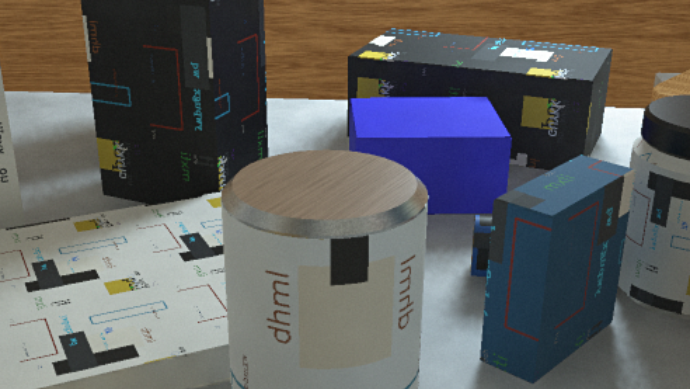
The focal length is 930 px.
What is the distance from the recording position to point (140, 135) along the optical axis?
1.870ft

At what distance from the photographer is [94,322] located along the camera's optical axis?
41.5 cm

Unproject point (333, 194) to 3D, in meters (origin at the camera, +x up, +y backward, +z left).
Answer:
(0.000, -0.321, 0.004)

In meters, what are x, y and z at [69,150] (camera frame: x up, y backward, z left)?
(0.032, -0.678, 0.202)

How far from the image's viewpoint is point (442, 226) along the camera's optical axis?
56.0 centimetres

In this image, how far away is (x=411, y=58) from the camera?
2.185 ft

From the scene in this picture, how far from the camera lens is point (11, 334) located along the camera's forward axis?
1.326ft

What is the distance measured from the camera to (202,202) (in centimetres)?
54.2

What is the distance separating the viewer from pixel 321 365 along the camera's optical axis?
0.318 m

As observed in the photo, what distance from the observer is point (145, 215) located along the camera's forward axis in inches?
20.65

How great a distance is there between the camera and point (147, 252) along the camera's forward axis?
0.481 metres

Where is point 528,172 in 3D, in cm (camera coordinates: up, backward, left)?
(1.5, -64.4, -12.6)
